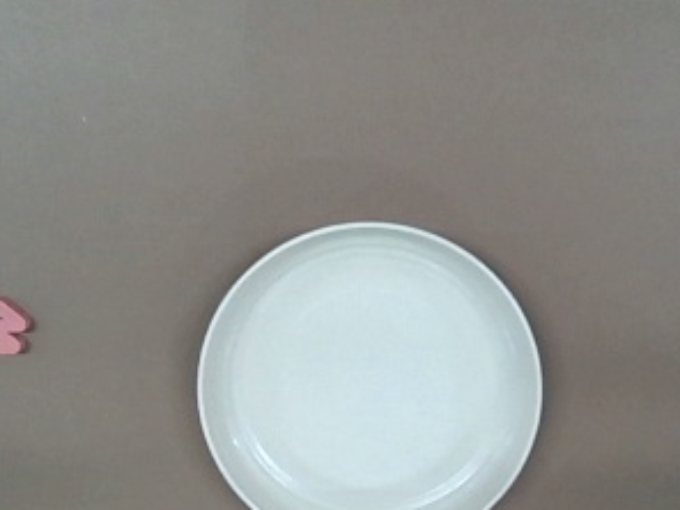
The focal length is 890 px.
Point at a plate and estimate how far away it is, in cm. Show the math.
Position in the image: (371, 366)
Endpoints: (198, 388), (541, 388)
Size in the image = 541 - 198 = 343 px
True size: about 19.8 cm
Distance = focal length * true size / size in the image = 890 * 19.8 / 343 = 51.4 cm
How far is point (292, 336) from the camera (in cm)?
52.4
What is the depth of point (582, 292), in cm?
52.0
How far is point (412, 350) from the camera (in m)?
0.526
